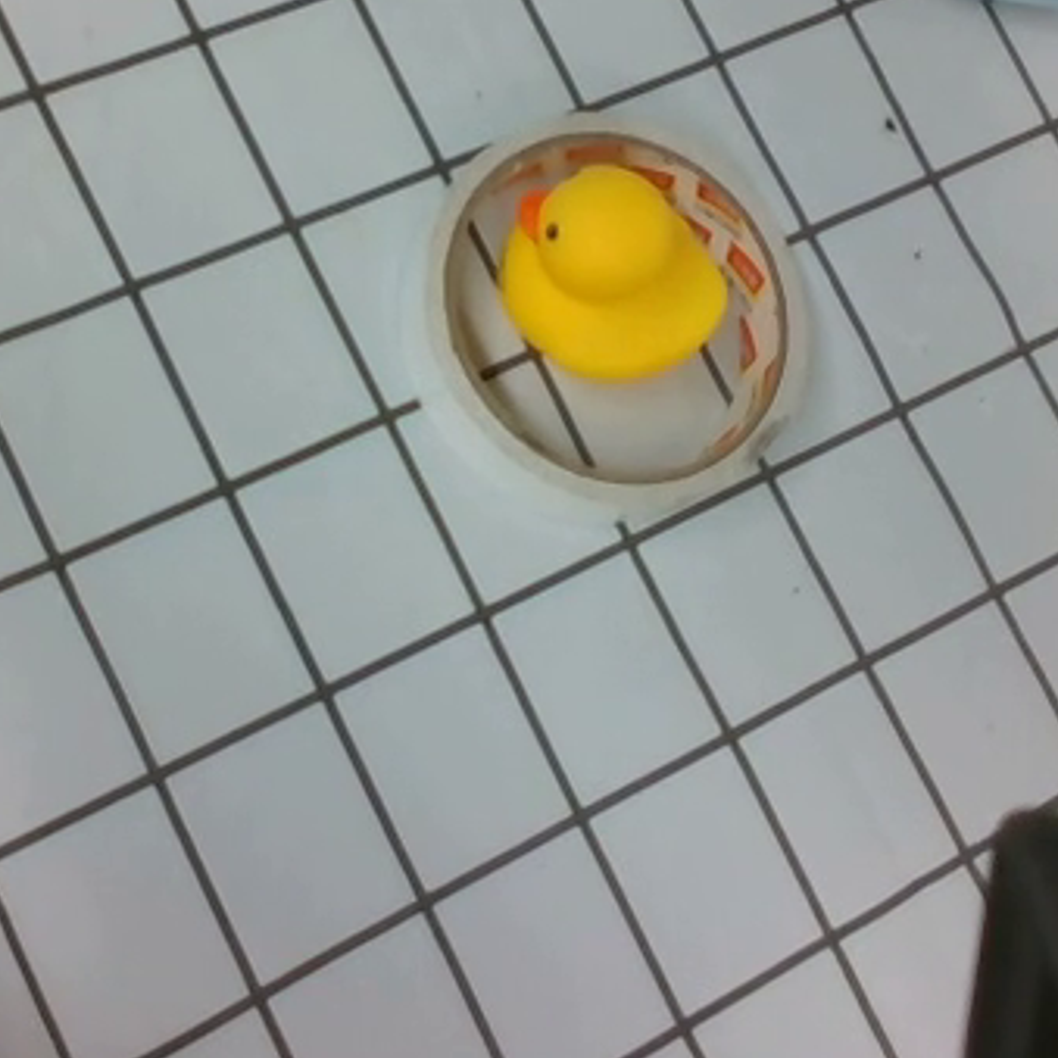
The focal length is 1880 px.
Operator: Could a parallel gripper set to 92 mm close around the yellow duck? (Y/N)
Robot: Y
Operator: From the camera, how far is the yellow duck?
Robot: 404 mm
